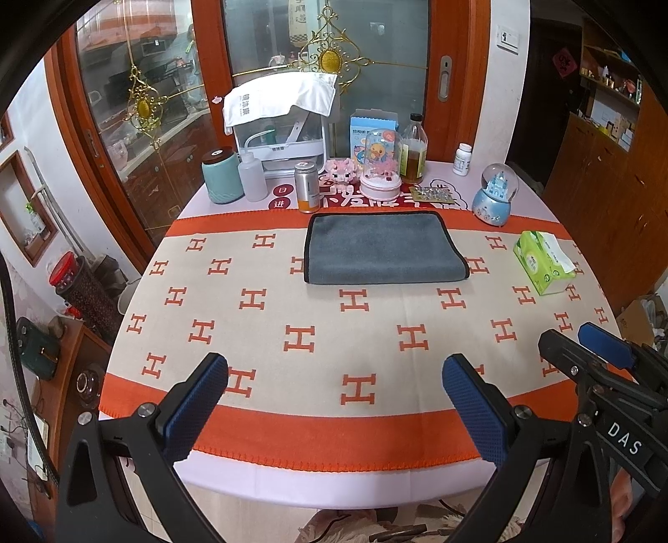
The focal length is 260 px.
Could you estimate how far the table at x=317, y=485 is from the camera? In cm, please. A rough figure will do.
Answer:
Around 25 centimetres
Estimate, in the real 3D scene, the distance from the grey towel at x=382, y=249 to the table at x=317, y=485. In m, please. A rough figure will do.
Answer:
Around 0.41 metres
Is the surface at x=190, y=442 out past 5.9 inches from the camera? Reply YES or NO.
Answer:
NO
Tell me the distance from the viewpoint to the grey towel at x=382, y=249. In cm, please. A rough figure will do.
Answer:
Around 48 centimetres
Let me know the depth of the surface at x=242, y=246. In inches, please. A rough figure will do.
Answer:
Around 21 inches
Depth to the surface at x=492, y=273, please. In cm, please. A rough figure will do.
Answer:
Around 45 centimetres
